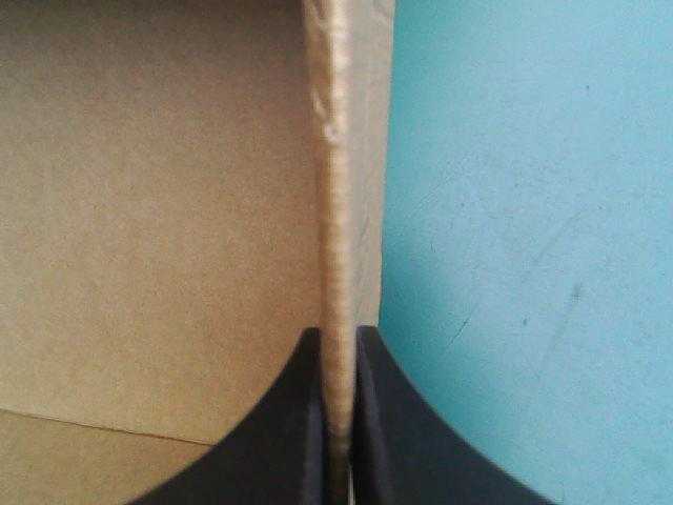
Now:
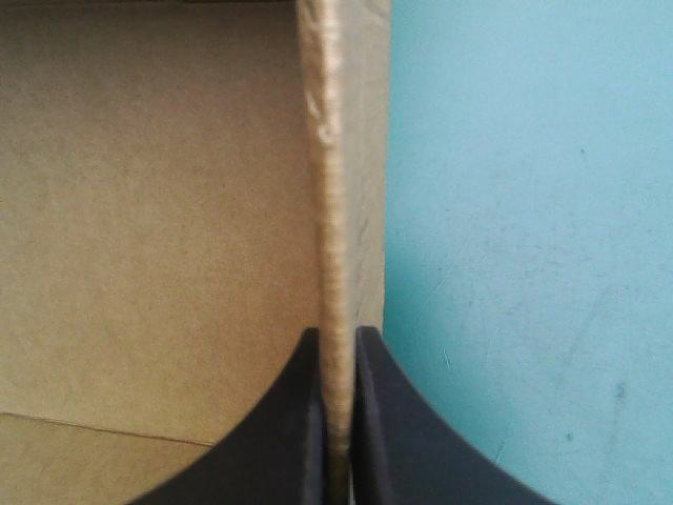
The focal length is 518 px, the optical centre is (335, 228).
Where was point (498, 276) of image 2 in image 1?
[491, 185]
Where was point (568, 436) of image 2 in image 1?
[523, 321]
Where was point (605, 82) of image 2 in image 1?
[620, 28]
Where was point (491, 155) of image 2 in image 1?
[505, 80]
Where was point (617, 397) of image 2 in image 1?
[572, 296]
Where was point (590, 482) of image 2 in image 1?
[535, 359]
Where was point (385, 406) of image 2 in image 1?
on the gripper
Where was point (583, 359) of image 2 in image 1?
[549, 262]
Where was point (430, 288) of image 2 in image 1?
[430, 189]
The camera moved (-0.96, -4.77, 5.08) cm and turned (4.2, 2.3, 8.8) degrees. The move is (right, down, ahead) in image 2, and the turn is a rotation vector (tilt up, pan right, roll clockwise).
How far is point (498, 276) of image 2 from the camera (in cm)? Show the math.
Same point in image 1: (491, 185)
Lens distortion: small
With the camera's turn undone = (491, 185) rotated by (-4.2, -2.3, -8.8) degrees = (463, 202)
Disparity in y = 202 - 276 = -74 px
Pixels from centre = 202 - 228 = -26 px
Depth = (focal length * move down - pixels from centre * move ahead) / disparity = (518 * (-4.77) - (-26) * 5.08) / (-74) = (-2470.86 - (-132.08)) / (-74) = -2338.78 / (-74) = 31.6 cm
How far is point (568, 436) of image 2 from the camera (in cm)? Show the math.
Same point in image 1: (523, 321)
Lens distortion: small
With the camera's turn undone = (523, 321) rotated by (-4.2, -2.3, -8.8) degrees = (517, 331)
Disparity in y = 331 - 436 = -105 px
Pixels from centre = 331 - 228 = 103 px
Depth = (focal length * move down - pixels from centre * move ahead) / disparity = (518 * (-4.77) - 103 * 5.08) / (-105) = (-2470.86 - 523.24) / (-105) = -2994.1 / (-105) = 28.5 cm
